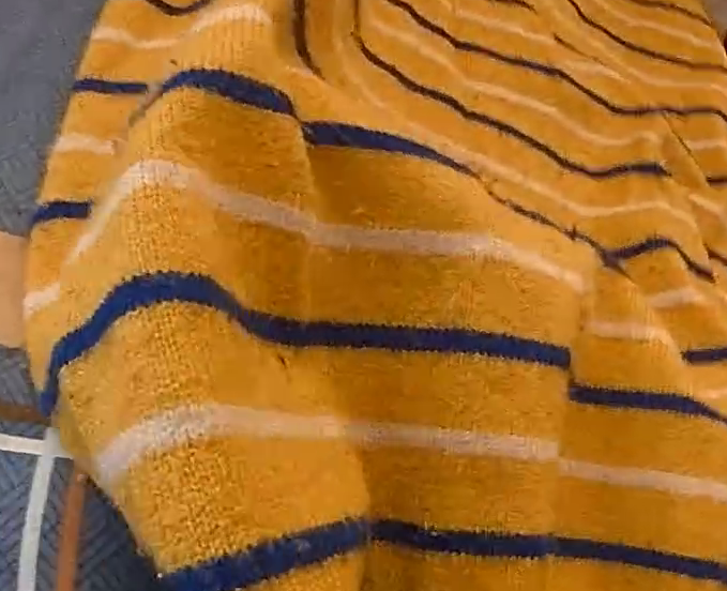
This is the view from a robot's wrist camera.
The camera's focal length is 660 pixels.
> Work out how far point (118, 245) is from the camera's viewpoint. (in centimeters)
roughly 9.5 centimetres
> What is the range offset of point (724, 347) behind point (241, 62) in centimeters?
roughly 8.6 centimetres
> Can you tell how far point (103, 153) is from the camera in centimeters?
roughly 12.7 centimetres
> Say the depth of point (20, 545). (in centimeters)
roughly 9.1 centimetres
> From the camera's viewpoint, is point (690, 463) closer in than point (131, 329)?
no
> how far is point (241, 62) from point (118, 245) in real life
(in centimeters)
roughly 4.2 centimetres
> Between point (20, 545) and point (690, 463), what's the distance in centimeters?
roughly 15.2 centimetres
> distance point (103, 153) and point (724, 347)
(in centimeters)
roughly 19.3 centimetres
